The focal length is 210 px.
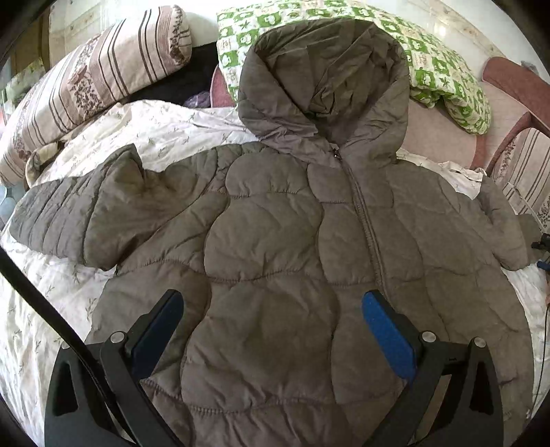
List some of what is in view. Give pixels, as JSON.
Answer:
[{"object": "bed", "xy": [45, 292]}]

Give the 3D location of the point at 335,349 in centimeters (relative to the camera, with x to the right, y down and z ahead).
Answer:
(4.2, 8.2, 12.4)

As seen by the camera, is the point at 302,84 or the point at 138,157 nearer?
the point at 138,157

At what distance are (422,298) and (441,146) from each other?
451 millimetres

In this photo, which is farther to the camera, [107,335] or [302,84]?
[302,84]

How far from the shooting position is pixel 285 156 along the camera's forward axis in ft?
0.897

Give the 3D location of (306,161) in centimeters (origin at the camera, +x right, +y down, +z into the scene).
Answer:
(4.3, -9.2, 27.5)

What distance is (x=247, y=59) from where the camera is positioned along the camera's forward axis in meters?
0.211

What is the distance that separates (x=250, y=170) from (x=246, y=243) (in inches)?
4.38

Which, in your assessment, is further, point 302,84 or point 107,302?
point 302,84

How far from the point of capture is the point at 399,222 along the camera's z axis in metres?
0.217

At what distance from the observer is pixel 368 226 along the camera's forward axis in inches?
8.27

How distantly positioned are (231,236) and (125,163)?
0.159 meters

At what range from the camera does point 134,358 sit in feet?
0.177

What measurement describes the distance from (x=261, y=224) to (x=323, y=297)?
0.085m

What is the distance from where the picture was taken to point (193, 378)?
0.102 meters

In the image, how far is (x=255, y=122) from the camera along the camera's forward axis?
0.292 meters

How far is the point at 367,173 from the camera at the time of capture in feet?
0.896
